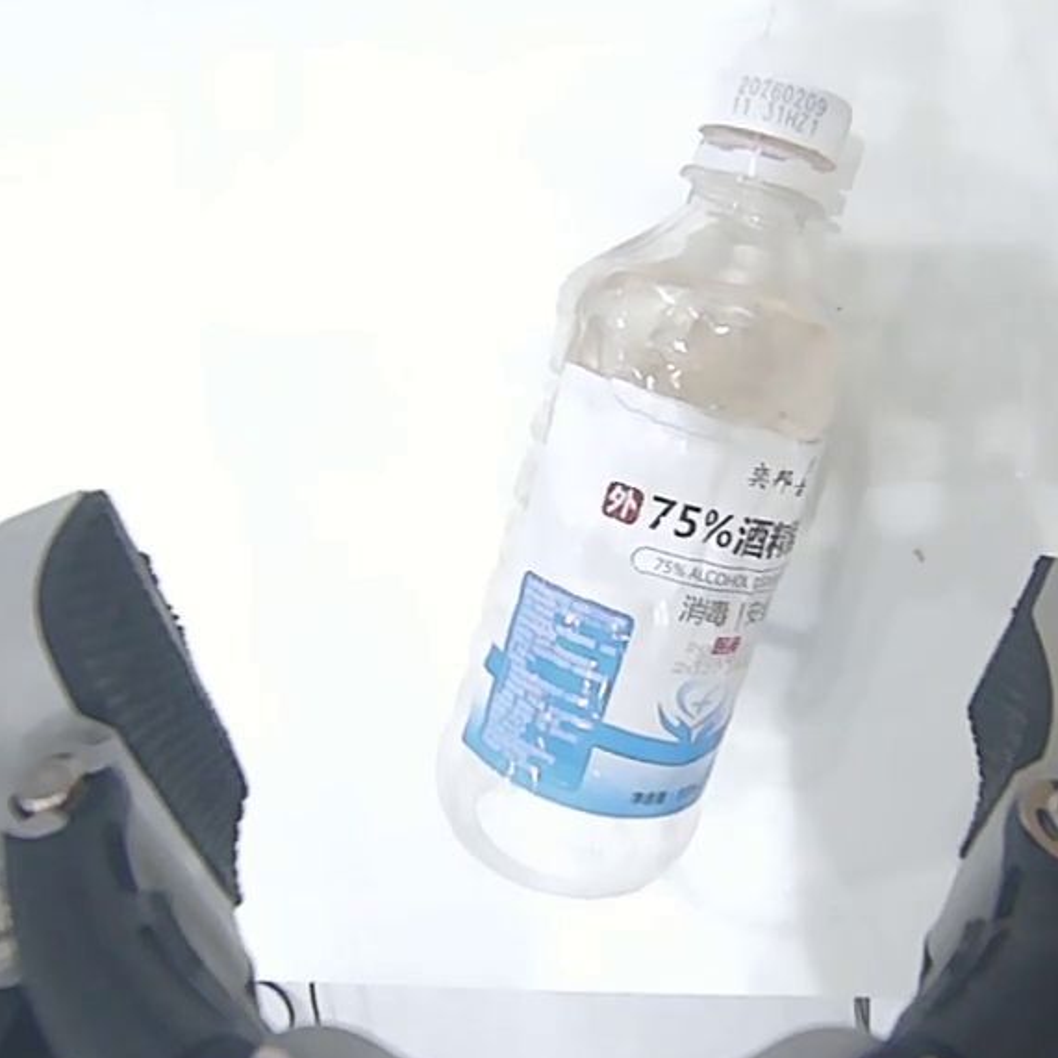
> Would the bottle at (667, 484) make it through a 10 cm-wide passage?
Yes
